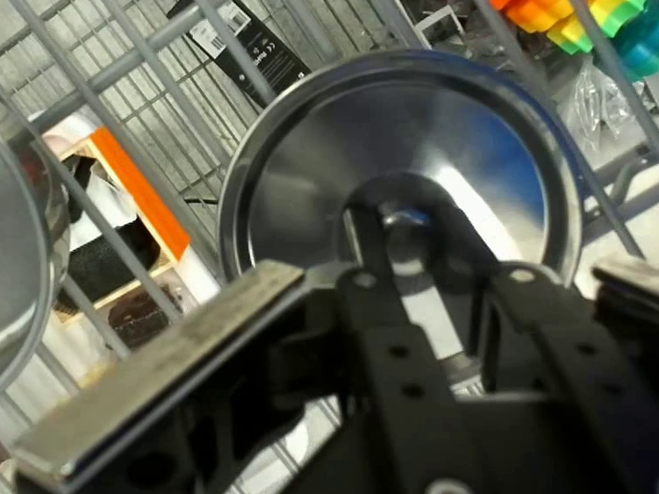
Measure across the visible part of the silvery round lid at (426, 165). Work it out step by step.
Physical size ≈ 9.4 cm
Endpoints: (232, 163), (572, 168)
Apparent size = √((572 − 232)² + (168 − 163)²) = 340 px
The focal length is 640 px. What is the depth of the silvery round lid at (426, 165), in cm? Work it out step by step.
Distance = focal length × physical size / apparent size = 640 × 9.4 / 340 = 17.7 cm
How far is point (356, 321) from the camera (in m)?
0.11
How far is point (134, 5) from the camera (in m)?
0.76
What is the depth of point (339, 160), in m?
0.18
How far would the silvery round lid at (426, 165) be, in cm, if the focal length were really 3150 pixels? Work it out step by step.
Distance = focal length × physical size / apparent size = 3150 × 9.4 / 340 = 87.1 cm
